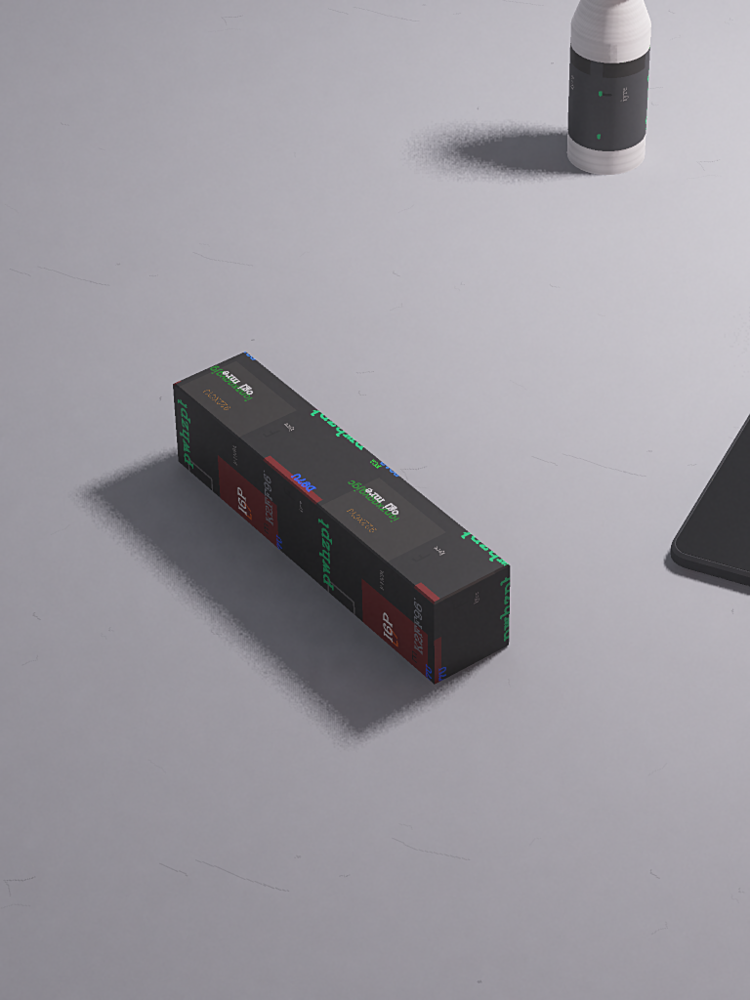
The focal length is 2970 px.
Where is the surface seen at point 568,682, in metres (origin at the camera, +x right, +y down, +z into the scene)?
(0.084, 0.079, 1.291)

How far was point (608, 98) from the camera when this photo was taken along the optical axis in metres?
1.57

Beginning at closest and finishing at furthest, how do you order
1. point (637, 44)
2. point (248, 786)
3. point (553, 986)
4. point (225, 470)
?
point (553, 986) < point (248, 786) < point (225, 470) < point (637, 44)

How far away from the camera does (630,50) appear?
61.27 inches

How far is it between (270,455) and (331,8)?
487 mm

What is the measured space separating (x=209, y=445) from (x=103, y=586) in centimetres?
8.6

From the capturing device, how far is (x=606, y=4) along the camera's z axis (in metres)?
1.54

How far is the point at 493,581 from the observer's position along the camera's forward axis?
1.28 meters

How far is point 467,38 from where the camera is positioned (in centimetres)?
171.7

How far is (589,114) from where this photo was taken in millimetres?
1582

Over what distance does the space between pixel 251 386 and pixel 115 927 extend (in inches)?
11.87

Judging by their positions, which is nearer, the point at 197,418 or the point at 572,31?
the point at 197,418

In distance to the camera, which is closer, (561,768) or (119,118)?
(561,768)

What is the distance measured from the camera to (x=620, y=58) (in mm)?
1557

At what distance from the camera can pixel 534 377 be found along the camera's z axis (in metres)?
1.46

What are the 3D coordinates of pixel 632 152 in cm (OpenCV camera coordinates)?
(13.8, -18.7, 159.9)

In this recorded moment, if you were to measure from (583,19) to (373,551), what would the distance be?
398 millimetres

